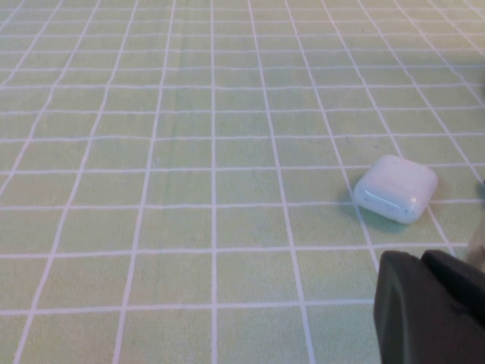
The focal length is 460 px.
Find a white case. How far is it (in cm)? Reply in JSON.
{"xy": [395, 189], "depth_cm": 29.3}
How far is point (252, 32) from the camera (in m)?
0.517
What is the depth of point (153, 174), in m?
0.333
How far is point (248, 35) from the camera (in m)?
0.511
